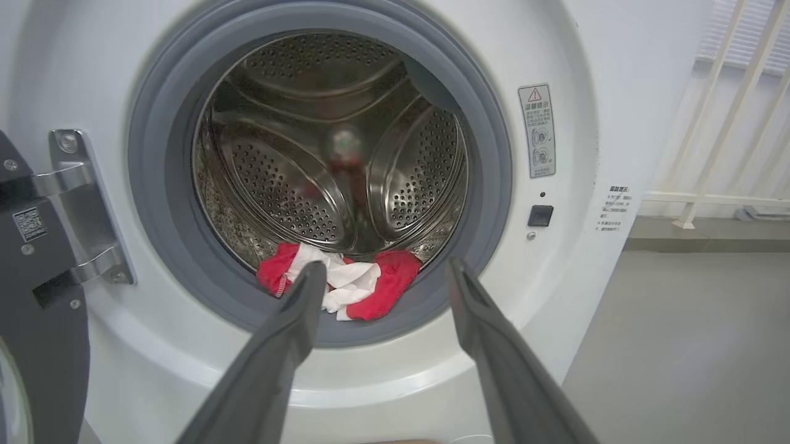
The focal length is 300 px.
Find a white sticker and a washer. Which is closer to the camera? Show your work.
White sticker: at (533, 94), depth ≈ 23.8 cm
Washer: at (121, 69), depth ≈ 19.4 cm
Compare the depths: 19.4 < 23.8
Closer: washer
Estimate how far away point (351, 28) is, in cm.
20.2
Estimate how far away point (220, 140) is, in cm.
51.6
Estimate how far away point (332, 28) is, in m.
0.201
